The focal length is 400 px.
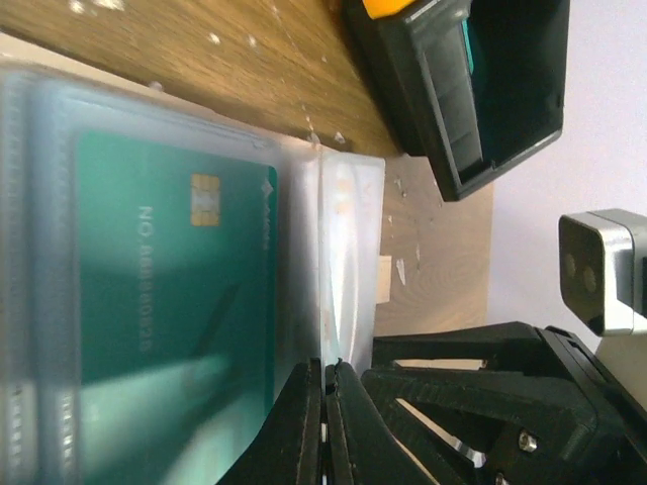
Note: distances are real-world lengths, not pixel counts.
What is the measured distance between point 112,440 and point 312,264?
73 mm

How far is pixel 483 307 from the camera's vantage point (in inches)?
22.22

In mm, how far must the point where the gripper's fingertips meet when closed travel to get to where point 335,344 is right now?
46

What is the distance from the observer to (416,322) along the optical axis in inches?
10.65

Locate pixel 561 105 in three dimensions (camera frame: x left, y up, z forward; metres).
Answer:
(-0.125, 0.074, 0.204)

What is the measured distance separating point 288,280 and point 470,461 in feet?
0.359

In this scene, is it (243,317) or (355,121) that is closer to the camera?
(243,317)

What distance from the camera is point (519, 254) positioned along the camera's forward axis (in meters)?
0.615

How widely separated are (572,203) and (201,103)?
630mm

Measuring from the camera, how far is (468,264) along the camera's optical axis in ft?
1.432

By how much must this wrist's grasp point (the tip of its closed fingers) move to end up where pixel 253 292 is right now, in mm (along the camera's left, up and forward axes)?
(19, 22, 12)

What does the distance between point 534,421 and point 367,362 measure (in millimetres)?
62

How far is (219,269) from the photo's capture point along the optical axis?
0.315ft

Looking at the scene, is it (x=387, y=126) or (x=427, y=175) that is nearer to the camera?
(x=387, y=126)

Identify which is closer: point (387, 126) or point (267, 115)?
point (267, 115)

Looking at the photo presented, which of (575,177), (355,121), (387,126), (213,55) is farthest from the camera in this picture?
(575,177)

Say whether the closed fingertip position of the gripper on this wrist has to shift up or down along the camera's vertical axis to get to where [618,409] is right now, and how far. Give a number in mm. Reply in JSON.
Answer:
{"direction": "down", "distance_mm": 23}

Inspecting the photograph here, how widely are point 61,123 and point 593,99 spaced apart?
0.698 m

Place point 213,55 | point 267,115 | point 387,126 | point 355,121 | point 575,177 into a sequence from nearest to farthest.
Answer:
point 213,55
point 267,115
point 355,121
point 387,126
point 575,177

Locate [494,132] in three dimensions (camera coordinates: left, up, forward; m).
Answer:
(-0.093, 0.062, 0.213)

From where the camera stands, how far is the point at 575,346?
7.13 inches

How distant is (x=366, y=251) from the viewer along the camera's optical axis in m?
0.157

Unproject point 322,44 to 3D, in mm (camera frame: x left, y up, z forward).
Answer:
(0, 74, 144)

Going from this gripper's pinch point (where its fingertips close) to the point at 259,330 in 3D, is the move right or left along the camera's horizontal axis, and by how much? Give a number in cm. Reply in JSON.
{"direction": "left", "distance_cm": 1.8}

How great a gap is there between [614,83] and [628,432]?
61.1 cm

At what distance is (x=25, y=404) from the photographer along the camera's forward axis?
64 mm

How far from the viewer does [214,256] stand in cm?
9.4
